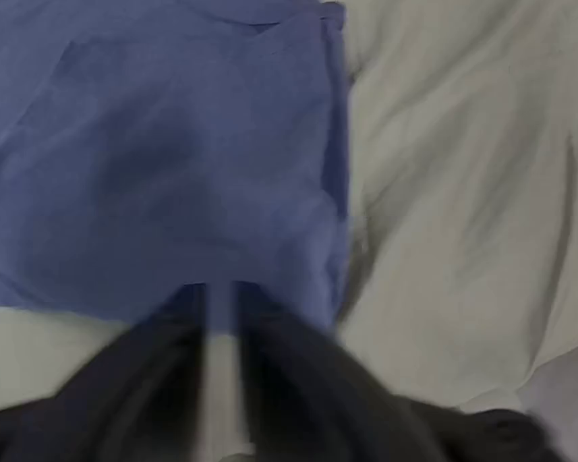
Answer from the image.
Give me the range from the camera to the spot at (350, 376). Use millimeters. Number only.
75
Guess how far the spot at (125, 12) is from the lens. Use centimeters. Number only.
21.8
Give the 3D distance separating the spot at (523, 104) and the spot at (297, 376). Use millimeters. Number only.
202
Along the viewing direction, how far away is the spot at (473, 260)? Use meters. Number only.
0.166
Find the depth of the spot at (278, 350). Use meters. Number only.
0.081
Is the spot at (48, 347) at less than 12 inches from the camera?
Yes.
